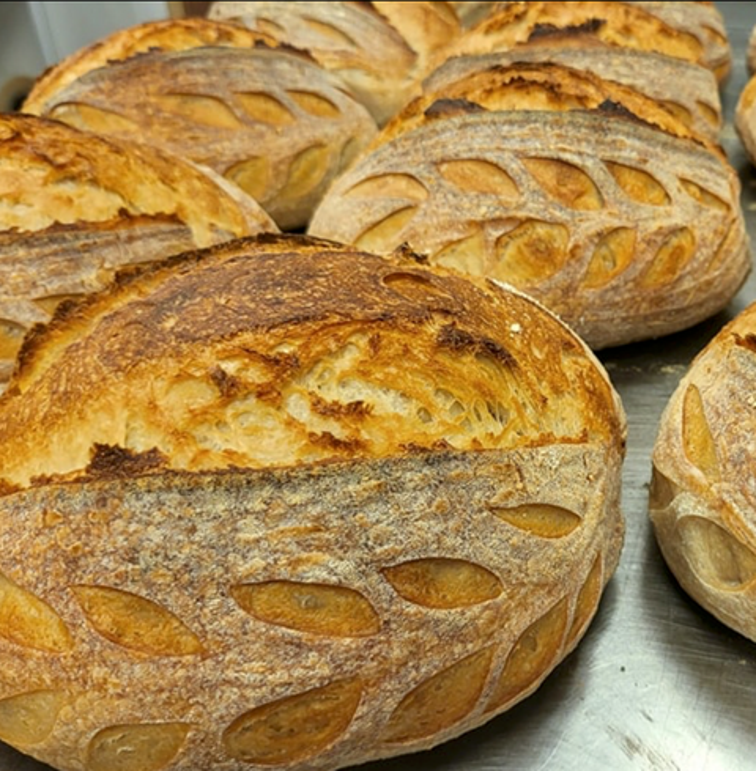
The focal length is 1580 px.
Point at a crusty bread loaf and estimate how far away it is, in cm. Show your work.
Pixel: (555, 199)
Opposite edges: (366, 154), (747, 246)
Span in pixels = sqrt((747 - 366)^2 + (246 - 154)^2) = 392 px
Actual span: about 22.0 cm
Depth = focal length * actual span / span in pixels = 1580 * 22.0 / 392 = 88.7 cm
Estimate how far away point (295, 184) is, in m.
1.041
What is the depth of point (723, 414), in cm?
69.7
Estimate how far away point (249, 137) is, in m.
1.005
